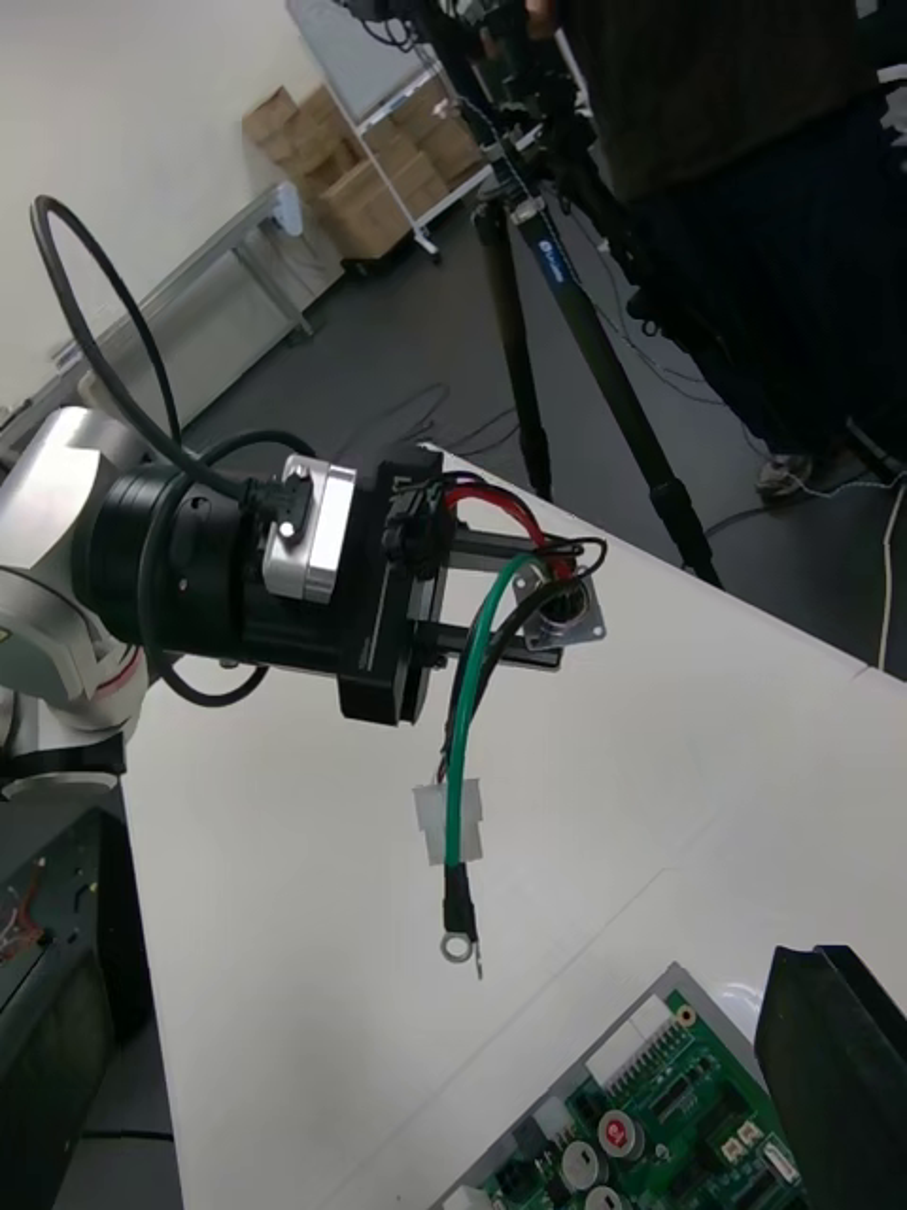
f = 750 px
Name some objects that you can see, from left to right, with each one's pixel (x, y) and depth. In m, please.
- brown cardboard box: [273, 114]; 4.421 m
- brown cardboard box: [278, 148]; 4.514 m
- brown cardboard box: [320, 106]; 4.494 m
- brown cardboard box: [359, 216]; 4.570 m
- whiteboard: [361, 70]; 4.035 m
- brown cardboard box: [382, 133]; 4.395 m
- brown cardboard box: [450, 146]; 4.593 m
- black tripod: [501, 205]; 1.009 m
- green circuit board: [715, 1140]; 0.329 m

